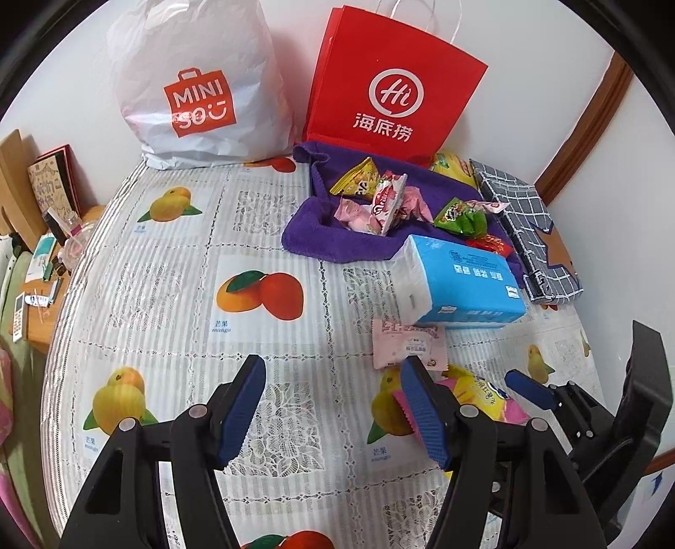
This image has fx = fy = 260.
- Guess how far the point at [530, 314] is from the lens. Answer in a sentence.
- The depth of the point at [530, 314] is 0.330 m.
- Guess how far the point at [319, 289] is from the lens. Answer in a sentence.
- The depth of the point at [319, 289] is 0.257 m.
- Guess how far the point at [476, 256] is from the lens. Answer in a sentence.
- The depth of the point at [476, 256] is 0.260 m.
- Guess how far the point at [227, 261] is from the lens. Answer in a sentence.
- The depth of the point at [227, 261] is 0.247 m.
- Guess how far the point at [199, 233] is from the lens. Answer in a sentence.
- The depth of the point at [199, 233] is 0.256 m.
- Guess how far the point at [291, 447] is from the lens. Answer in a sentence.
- The depth of the point at [291, 447] is 0.169 m.
